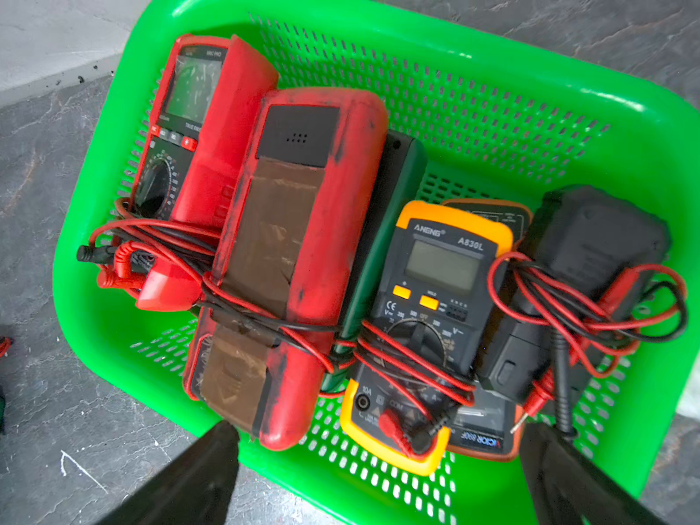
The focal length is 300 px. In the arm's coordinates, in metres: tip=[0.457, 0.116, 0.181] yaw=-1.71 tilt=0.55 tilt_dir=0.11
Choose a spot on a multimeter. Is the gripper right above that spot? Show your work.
Multimeter: pixel (432, 307)
Going straight down, the gripper lands at: (405, 376)
Gap right in the image ≈ 0.014 m
Gap up in the image ≈ 0.033 m
Image right, in the arm's axes = (cos(yaw), sin(yaw)) = (cos(-1.71), sin(-1.71)) = (-0.139, -0.990)
Image up, in the arm's axes = (-sin(yaw), cos(yaw)) = (0.990, -0.139)
Move = gap right * image right + gap up * image up = 0.014 * (-0.139, -0.990) + 0.033 * (0.990, -0.139) = (0.031, -0.018) m
Goal = tip + move = (0.457, 0.116) + (0.031, -0.018) = (0.488, 0.098) m
Length of the move = sqrt(0.031^2 + (-0.018)^2) = 0.036 m
Lined up (within 0.02 m)? 0.036 >= 0.02, so no
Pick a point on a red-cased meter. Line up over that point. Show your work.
Red-cased meter: pixel (217, 81)
Going straight down, the gripper lands at: (405, 376)
Gap right in the image ≈ -0.114 m
Gap up in the image ≈ 0.158 m
Image right, in the arm's axes = (cos(yaw), sin(yaw)) = (cos(-1.71), sin(-1.71)) = (-0.139, -0.990)
Image up, in the arm's axes = (-sin(yaw), cos(yaw)) = (0.990, -0.139)
Move = gap right * image right + gap up * image up = -0.114 * (-0.139, -0.990) + 0.158 * (0.990, -0.139) = (0.172, 0.091) m
Goal = tip + move = (0.457, 0.116) + (0.172, 0.091) = (0.629, 0.207) m
Length of the move = sqrt(0.172^2 + 0.091^2) = 0.195 m
Lined up to begin with (within 0.02 m)? 0.195 >= 0.02, so no
